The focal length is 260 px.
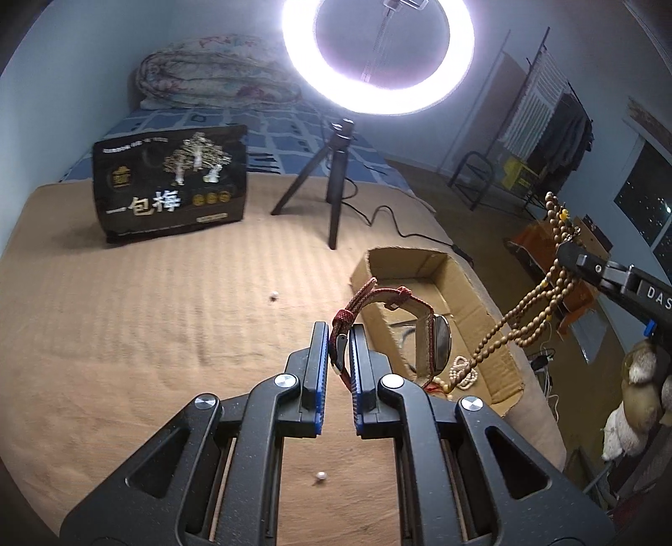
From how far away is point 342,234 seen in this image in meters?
0.457

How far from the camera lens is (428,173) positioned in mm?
2003

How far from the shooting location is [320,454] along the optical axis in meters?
0.204

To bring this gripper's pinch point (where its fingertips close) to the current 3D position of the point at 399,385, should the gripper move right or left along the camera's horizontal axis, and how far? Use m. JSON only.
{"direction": "right", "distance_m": 0.021}

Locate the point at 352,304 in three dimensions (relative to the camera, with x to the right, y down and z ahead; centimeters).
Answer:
(0.7, 1.9, 12.2)

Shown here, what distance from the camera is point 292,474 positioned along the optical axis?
0.598ft

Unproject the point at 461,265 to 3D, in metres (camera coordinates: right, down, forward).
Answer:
(0.276, 0.001, 0.524)

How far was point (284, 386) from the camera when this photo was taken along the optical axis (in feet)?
0.250

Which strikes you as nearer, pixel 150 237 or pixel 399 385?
pixel 399 385

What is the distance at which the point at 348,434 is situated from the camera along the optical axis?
22.7 cm

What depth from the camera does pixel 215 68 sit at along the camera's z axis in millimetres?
695

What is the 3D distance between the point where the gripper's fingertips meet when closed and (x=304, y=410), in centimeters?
6.2

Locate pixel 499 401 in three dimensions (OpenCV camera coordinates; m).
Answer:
(0.234, 0.196, 0.279)

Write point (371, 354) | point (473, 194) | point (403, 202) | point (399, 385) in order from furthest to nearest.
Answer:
point (473, 194)
point (403, 202)
point (371, 354)
point (399, 385)

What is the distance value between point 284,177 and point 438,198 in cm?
141.3

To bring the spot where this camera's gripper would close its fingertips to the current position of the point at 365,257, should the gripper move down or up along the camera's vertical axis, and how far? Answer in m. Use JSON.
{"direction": "up", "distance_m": 0.045}

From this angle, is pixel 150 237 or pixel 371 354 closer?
pixel 371 354

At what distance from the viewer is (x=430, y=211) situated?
68.1 centimetres

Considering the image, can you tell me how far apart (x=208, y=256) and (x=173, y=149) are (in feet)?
0.523

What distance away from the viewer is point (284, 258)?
0.375 meters

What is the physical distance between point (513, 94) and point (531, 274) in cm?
165.2

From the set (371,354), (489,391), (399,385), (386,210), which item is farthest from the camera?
(386,210)

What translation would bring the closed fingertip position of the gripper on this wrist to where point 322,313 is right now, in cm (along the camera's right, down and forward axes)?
(-1.8, 2.8, 19.6)

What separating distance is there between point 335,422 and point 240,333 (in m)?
0.143

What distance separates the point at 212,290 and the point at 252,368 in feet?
0.373

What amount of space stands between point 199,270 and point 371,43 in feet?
1.253

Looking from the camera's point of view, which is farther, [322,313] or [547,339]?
[547,339]
